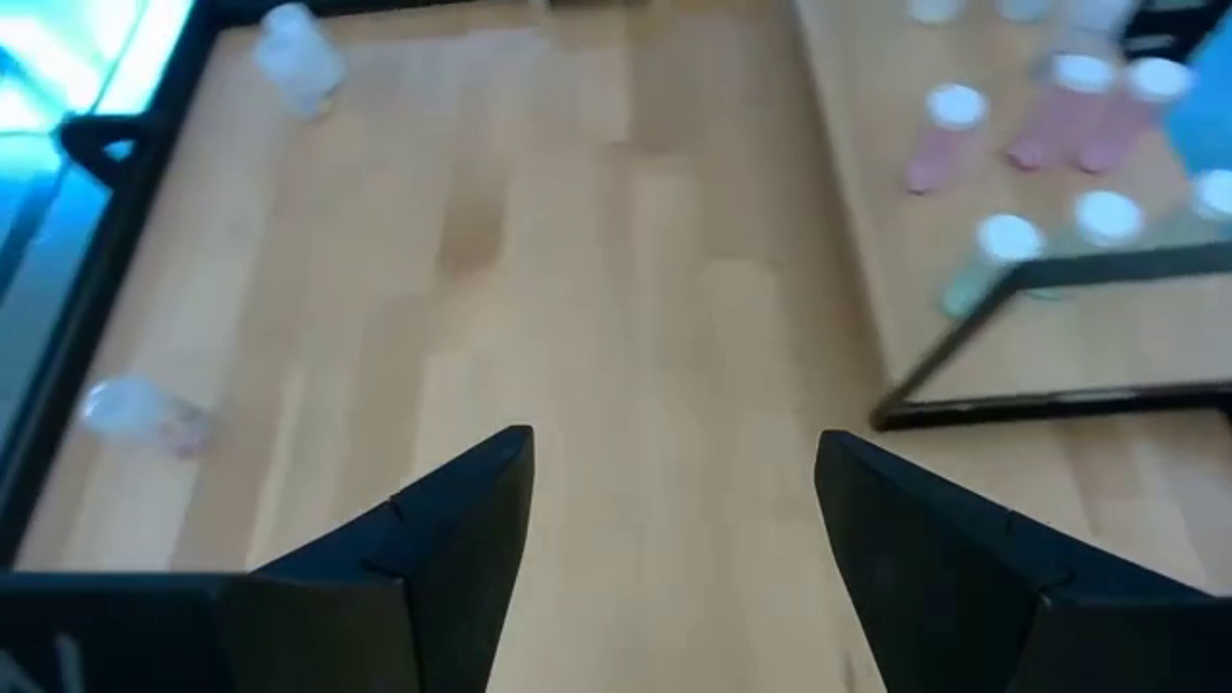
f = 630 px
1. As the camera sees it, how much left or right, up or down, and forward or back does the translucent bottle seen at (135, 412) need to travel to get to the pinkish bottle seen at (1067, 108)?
right 20.5 inches / up 6.6 inches / back 0.5 inches
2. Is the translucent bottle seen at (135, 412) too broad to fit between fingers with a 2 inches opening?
no
